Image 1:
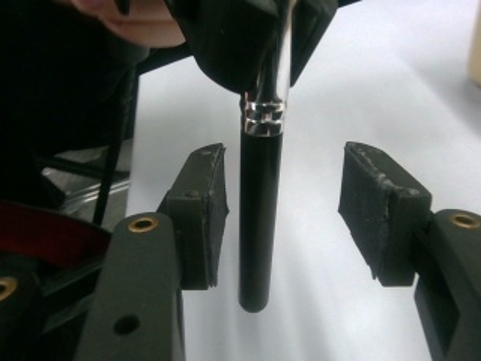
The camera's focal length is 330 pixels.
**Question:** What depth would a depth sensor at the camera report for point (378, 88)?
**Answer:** That's 28.5cm.

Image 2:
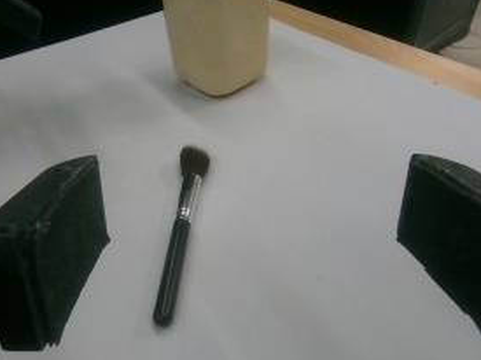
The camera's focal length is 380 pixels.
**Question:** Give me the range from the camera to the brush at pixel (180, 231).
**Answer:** 25.0cm.

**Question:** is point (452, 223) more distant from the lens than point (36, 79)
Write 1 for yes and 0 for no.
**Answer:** 0

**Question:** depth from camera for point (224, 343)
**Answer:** Maybe 20.3cm.

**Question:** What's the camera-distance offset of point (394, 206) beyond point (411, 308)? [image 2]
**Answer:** Depth difference is 5.8cm.

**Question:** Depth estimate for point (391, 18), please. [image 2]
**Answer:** Looks like 146.1cm.

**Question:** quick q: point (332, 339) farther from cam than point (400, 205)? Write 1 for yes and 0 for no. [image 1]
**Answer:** 1

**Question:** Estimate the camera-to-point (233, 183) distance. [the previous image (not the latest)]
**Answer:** I'd estimate 26.0cm.

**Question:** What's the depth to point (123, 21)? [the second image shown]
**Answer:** I'd estimate 60.8cm.

